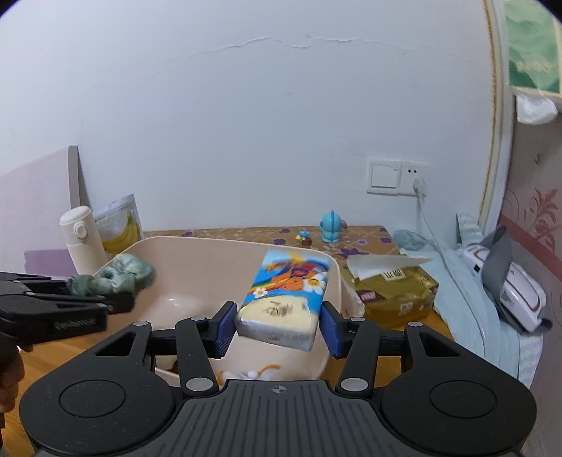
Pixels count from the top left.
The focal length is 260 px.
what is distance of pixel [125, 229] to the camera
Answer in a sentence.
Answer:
It's roughly 46.0 centimetres from the lens.
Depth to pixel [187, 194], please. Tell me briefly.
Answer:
Maybe 61.9 centimetres.
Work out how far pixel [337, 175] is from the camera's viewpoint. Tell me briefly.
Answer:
58.9 centimetres from the camera.
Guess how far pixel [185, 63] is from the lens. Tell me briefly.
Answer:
Somewhere near 46.0 centimetres.
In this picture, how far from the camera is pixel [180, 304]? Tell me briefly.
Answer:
39.6 centimetres, roughly.
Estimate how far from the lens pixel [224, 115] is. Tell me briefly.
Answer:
52.6 centimetres, roughly.
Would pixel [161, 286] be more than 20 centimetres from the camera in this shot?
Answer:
yes
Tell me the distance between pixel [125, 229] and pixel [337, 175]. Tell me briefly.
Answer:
About 47.9 centimetres.
